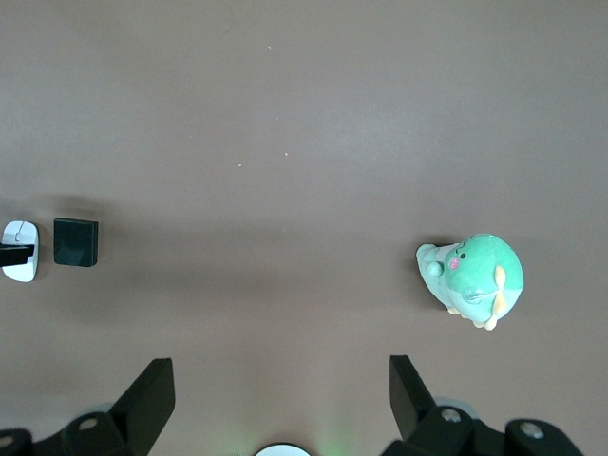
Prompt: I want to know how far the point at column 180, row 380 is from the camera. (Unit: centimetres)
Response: Approximately 70.9 centimetres.

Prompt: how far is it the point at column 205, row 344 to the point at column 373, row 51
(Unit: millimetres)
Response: Approximately 605 millimetres.

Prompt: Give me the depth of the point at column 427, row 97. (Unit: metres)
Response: Approximately 0.622 metres.

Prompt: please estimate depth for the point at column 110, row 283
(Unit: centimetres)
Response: Approximately 68.2 centimetres.

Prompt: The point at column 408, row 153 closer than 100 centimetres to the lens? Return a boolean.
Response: True

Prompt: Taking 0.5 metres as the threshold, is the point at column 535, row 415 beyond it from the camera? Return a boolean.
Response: True

